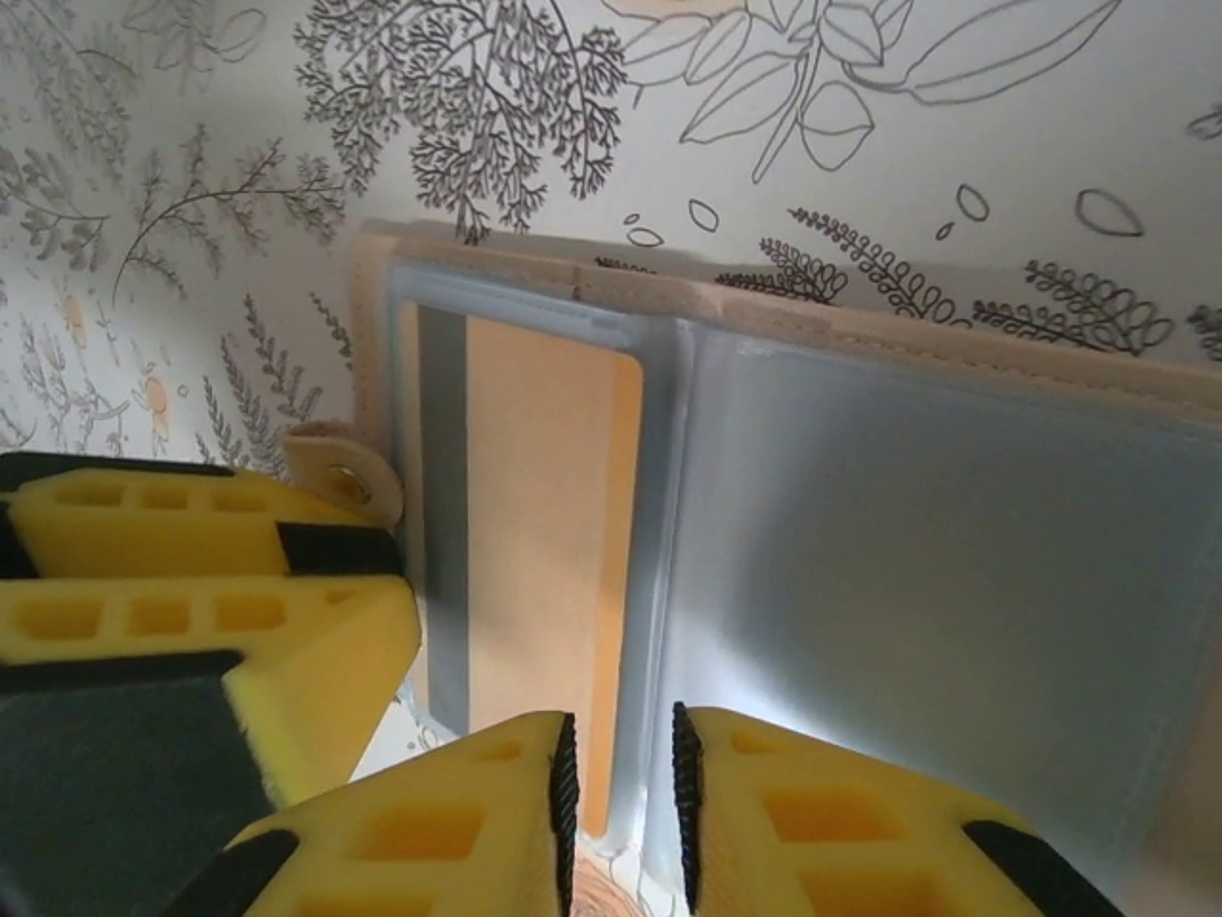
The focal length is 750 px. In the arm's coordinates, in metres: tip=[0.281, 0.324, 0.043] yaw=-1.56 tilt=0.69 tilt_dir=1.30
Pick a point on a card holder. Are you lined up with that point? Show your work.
Card holder: at (919, 545)
Spot straight below the gripper: (717, 667)
Error right in the image: about 0.025 m
Error up in the image: about 0.024 m
Image right, in the arm's axes = (cos(yaw), sin(yaw)) = (cos(-1.56), sin(-1.56)) = (0.011, -1.000)
Image up, in the arm's axes = (-sin(yaw), cos(yaw)) = (1.000, 0.011)
Move = error right * image right + error up * image up = 0.025 * (0.011, -1.000) + 0.024 * (1.000, 0.011) = (0.024, -0.025) m
New position = tip + move = (0.281, 0.324) + (0.024, -0.025) = (0.305, 0.299) m
Distance to move = sqrt(0.024^2 + (-0.025)^2) = 0.035 m
Lined up (within 0.02 m)? 0.035 >= 0.02, so no
